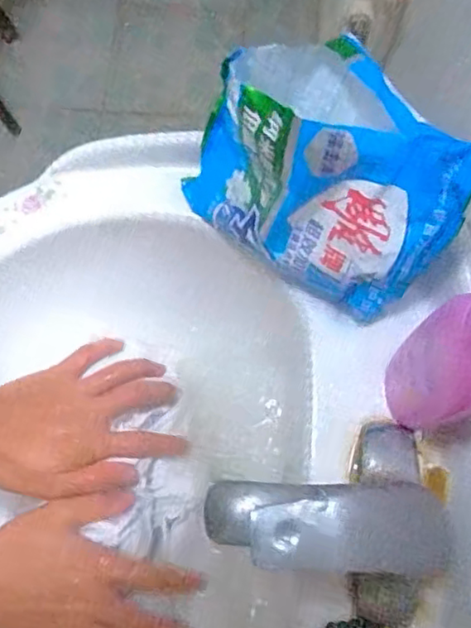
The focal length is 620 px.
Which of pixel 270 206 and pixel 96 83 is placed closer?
pixel 270 206

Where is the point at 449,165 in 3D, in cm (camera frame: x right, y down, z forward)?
(12.0, -8.3, 34.8)

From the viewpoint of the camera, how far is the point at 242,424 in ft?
1.764

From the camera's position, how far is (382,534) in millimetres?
395

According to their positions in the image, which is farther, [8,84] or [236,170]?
[8,84]

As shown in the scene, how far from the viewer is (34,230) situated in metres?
0.496

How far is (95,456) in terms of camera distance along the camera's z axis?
482 mm

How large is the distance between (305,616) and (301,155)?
0.344m

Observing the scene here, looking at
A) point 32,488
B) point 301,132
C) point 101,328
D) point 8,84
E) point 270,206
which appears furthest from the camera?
point 8,84

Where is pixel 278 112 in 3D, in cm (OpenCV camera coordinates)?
(2.5, -11.4, 35.4)

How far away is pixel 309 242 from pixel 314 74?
0.350 ft

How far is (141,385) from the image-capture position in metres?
0.522

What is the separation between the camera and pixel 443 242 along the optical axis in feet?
1.238

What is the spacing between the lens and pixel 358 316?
0.440 meters

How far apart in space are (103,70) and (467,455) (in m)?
1.380

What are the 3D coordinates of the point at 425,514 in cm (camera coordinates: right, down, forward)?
(12.2, 12.8, 39.0)

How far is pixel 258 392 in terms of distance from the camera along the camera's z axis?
0.545 metres

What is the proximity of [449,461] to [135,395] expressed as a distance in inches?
9.94

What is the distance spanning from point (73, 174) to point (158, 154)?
7.0cm

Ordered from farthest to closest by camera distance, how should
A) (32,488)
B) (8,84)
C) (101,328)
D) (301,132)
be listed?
(8,84), (101,328), (32,488), (301,132)

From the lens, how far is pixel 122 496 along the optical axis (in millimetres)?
486

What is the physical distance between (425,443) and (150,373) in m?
0.237

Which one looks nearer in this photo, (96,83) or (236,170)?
(236,170)
